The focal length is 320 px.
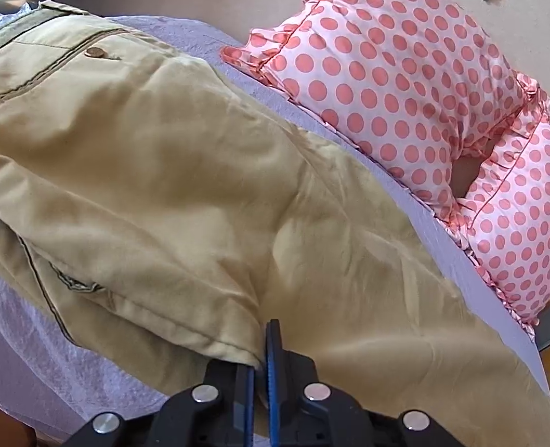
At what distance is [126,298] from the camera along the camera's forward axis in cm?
8.4

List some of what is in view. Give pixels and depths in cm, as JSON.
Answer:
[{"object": "buttoned back pocket", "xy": [95, 53], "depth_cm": 14.5}, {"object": "pants", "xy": [137, 184], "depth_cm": 12.8}]

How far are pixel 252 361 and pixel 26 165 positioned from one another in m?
0.11

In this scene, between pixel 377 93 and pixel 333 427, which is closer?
pixel 333 427

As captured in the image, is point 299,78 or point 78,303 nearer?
point 78,303

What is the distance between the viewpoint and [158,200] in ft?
0.44

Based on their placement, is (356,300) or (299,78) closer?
(356,300)

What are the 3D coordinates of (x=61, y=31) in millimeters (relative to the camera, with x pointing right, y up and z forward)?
(-139, 133, 148)

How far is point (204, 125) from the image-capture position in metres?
0.16

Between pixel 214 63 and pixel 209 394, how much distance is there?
15.13 inches

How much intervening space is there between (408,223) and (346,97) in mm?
218

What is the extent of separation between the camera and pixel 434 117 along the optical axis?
0.48 metres

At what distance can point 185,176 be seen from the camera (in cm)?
14.6

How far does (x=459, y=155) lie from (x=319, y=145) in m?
0.46

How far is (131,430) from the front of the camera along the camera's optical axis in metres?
0.06

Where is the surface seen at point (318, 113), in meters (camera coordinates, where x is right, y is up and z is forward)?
(0.064, 0.159, 0.439)

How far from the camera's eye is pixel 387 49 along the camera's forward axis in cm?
43.3

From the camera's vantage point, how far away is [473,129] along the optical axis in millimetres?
522
